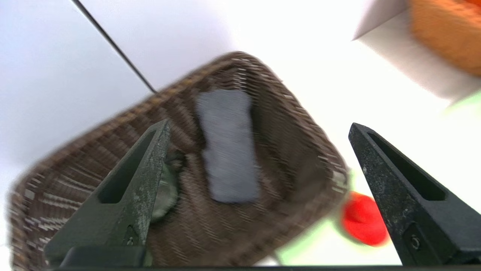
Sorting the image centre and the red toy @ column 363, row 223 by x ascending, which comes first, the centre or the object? The centre
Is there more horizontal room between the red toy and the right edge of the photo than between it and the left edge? No
